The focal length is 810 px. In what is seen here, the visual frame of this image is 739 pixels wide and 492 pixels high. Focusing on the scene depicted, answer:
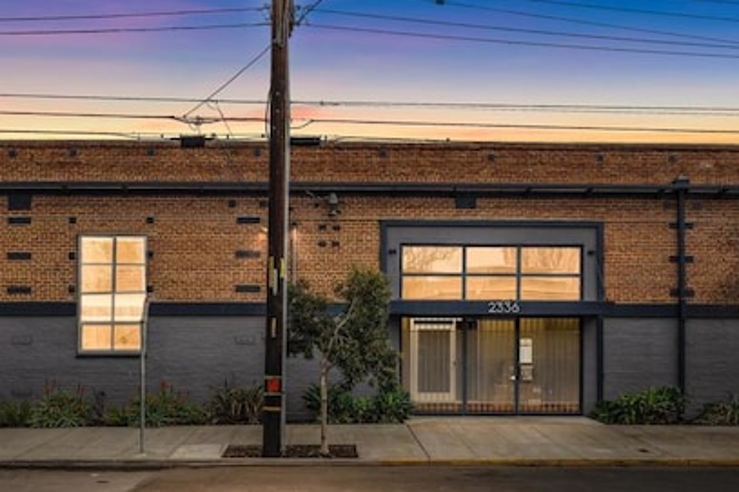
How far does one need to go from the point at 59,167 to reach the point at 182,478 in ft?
32.2

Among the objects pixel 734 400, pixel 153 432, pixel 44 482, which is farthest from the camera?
pixel 734 400

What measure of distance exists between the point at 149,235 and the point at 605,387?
1140 centimetres

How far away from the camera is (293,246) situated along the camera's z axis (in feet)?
62.3

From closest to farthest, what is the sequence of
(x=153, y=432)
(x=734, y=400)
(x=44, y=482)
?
(x=44, y=482) → (x=153, y=432) → (x=734, y=400)

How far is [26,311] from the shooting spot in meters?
18.5

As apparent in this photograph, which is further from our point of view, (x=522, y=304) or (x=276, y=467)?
(x=522, y=304)

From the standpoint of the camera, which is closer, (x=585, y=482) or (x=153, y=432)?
(x=585, y=482)

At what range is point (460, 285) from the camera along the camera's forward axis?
19.7 m

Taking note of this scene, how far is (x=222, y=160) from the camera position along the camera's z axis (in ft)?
62.9

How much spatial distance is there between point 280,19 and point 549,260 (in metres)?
9.23

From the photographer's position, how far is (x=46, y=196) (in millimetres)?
18784

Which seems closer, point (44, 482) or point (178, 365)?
point (44, 482)

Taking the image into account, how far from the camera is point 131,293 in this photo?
1889 cm

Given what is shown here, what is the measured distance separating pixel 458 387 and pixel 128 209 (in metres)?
9.00

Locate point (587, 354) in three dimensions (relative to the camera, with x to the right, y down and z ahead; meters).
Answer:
(5.18, 2.61, 19.67)

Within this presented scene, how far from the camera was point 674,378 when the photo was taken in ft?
64.4

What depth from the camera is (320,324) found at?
577 inches

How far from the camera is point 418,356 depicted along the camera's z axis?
64.3ft

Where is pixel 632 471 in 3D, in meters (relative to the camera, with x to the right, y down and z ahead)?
(4.31, 3.71, 13.51)

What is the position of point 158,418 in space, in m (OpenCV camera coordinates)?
(-4.65, 3.80, 17.37)

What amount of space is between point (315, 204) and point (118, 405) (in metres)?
6.62

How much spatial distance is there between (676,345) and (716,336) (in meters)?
0.99
